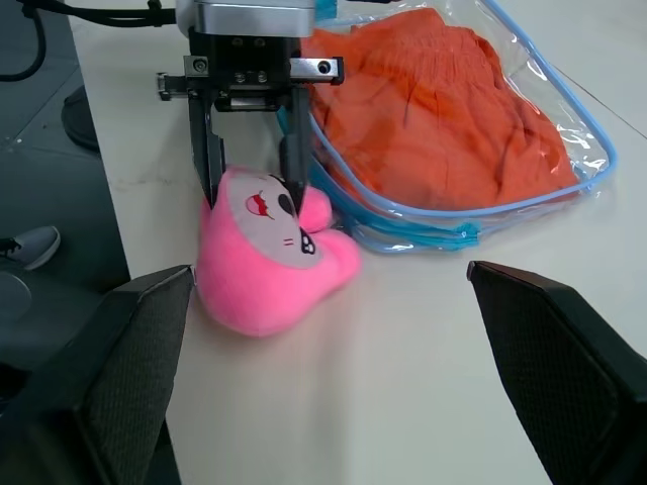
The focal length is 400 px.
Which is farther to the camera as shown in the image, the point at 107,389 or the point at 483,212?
the point at 483,212

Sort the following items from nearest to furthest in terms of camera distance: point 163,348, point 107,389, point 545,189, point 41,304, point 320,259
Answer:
point 107,389
point 163,348
point 320,259
point 545,189
point 41,304

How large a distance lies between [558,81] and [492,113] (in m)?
0.111

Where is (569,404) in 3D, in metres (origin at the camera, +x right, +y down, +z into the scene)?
(0.042, 0.027, 0.065)

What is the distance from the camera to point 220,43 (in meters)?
0.181

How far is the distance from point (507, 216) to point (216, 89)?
0.612 ft

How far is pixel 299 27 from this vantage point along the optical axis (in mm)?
168

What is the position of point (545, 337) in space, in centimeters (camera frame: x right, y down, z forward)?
(4.1, 1.7, 7.1)

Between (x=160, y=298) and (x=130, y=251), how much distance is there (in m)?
0.146

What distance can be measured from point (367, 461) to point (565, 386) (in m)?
0.140

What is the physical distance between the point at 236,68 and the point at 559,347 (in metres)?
0.175

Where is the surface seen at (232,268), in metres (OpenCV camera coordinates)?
(-0.036, 0.011, 0.165)

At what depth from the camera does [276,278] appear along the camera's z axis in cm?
16.8

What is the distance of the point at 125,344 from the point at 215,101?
0.543 feet

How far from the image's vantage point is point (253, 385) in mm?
193

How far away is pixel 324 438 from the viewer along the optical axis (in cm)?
18.5

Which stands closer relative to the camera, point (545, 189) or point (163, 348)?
point (163, 348)

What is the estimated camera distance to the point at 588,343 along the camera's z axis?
0.062 meters

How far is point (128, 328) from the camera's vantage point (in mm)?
66

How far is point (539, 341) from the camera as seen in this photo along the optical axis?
0.073m

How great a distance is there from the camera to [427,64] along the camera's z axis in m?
0.295

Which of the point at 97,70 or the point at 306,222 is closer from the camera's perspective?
the point at 306,222

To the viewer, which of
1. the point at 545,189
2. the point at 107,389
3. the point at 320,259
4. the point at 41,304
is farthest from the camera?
the point at 41,304
